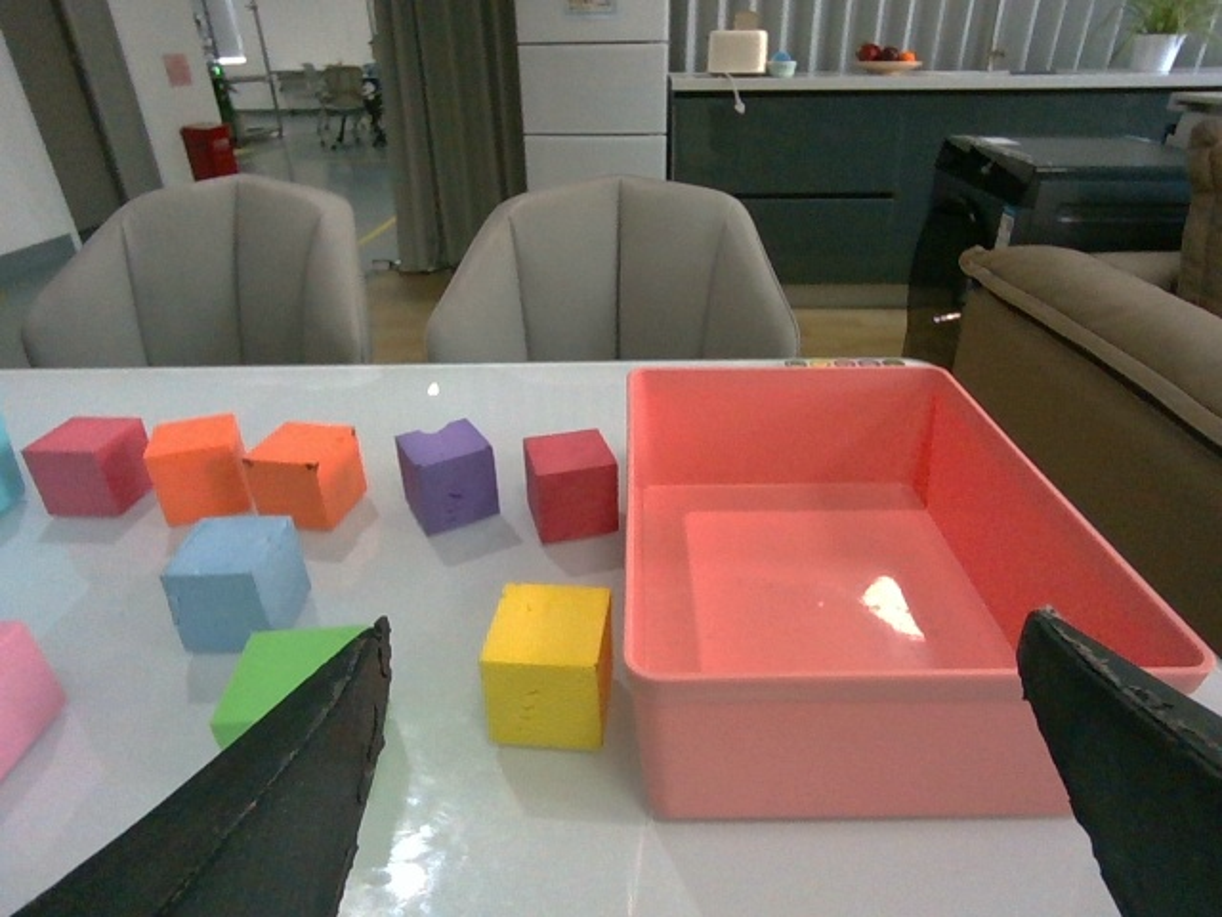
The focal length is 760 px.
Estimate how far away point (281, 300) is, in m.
1.030
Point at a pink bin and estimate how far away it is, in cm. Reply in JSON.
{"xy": [869, 583], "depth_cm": 51.7}
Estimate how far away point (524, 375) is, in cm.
83.7
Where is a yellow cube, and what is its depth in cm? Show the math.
Location: (548, 661)
Endpoints: (542, 747), (549, 585)
Size in pixels = sqrt((549 - 542)**2 + (747 - 585)**2) = 162 px
Actual size ~ 8.5 cm
Distance = focal length * actual size / size in pixels = 760 * 8.5 / 162 = 39.9 cm
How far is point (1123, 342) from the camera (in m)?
1.151
